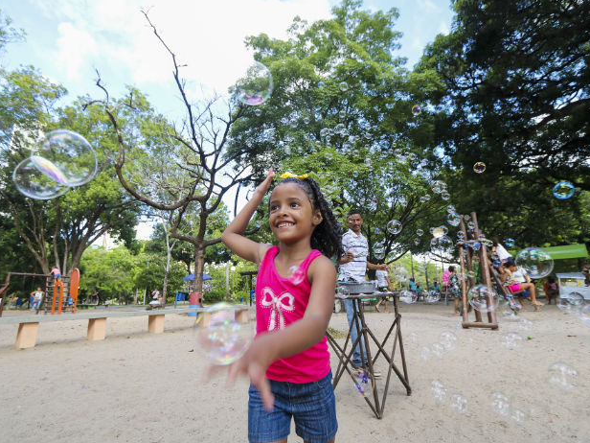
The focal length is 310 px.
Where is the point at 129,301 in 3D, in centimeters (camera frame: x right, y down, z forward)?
(-2348, 1138, 4509)

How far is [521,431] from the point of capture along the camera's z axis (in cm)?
264

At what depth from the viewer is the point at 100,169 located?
59.9 feet

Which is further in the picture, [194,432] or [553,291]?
[553,291]

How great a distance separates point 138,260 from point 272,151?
23845mm

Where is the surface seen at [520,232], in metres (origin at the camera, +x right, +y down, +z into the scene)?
(13.70, 0.67, 18.81)

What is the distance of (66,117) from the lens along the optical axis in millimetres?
17672

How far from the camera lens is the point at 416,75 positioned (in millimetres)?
13880

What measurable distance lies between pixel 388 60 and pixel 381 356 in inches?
634

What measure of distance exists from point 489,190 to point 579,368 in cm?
982

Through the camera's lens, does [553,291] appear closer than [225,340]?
No

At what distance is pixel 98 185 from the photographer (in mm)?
18566

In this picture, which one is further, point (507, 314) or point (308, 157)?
point (308, 157)

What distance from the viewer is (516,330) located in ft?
23.9

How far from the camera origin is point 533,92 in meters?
10.9

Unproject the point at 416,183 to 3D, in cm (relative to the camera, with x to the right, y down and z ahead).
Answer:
(560, -175, 1439)

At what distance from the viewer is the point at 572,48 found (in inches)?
382

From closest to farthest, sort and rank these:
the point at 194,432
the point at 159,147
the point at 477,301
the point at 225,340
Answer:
the point at 225,340
the point at 194,432
the point at 477,301
the point at 159,147

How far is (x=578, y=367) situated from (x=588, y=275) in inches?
415

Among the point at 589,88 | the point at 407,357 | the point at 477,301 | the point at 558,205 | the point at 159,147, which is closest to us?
the point at 407,357

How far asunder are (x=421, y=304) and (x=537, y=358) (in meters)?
17.1

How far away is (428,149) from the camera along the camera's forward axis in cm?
1426

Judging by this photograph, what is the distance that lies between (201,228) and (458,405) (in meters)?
12.9
